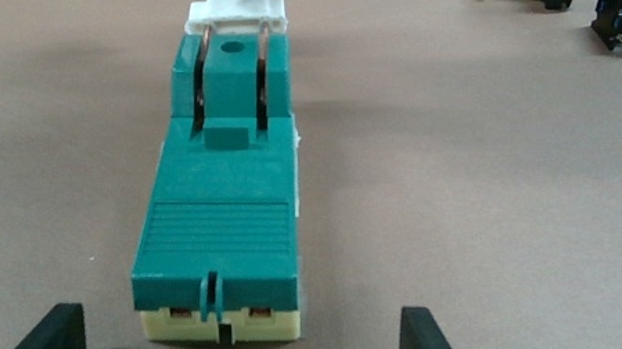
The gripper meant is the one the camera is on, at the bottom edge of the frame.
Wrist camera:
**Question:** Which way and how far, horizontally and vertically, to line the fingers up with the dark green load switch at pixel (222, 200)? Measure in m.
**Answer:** left 0.005 and up 0.044

